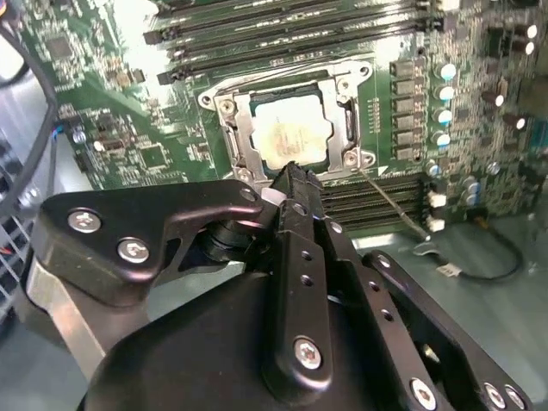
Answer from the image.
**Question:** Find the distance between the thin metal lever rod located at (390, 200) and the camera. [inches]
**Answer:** 9.3 in

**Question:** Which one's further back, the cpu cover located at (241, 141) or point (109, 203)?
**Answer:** The cpu cover located at (241, 141)

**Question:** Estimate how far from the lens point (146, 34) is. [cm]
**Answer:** 18.5 cm

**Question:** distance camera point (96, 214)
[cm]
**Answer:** 7.3 cm

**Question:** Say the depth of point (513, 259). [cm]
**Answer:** 21.1 cm

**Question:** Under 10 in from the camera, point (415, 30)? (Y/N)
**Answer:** Y

